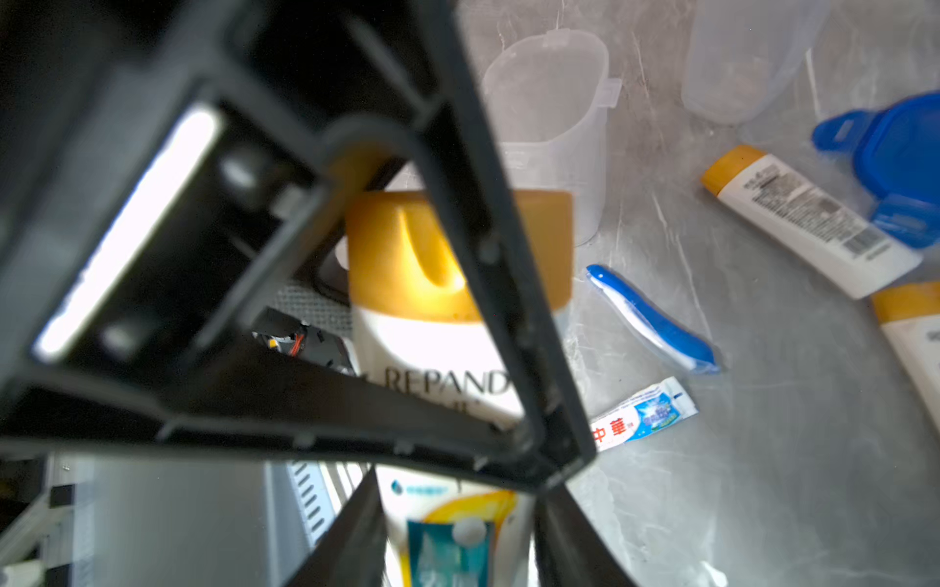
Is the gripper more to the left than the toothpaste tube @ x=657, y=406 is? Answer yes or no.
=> Yes
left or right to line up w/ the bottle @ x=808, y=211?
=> Right
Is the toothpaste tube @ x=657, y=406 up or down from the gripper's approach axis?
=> Down
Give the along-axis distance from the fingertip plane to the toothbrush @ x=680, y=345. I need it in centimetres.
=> 12.8 centimetres
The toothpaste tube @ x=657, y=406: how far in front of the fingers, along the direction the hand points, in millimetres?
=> 110 millimetres
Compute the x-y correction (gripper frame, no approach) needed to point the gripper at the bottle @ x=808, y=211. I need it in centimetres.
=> Right: 22.8 centimetres; up: 3.2 centimetres
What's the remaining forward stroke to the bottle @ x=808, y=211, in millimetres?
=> 154 millimetres
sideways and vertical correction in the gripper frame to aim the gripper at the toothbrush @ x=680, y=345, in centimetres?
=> Right: 15.3 centimetres; down: 5.0 centimetres
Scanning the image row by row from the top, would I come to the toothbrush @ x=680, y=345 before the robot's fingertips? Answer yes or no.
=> Yes
